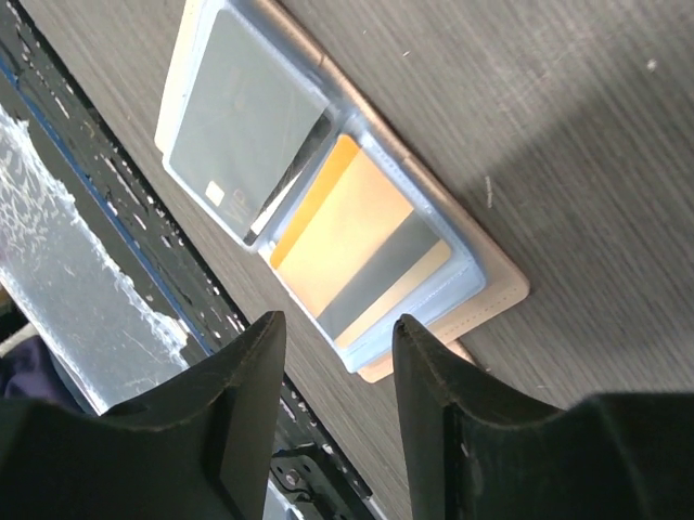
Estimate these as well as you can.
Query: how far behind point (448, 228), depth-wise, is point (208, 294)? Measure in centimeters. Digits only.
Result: 14.4
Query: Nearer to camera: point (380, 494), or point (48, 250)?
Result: point (380, 494)
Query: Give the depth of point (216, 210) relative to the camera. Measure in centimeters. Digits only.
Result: 21.4
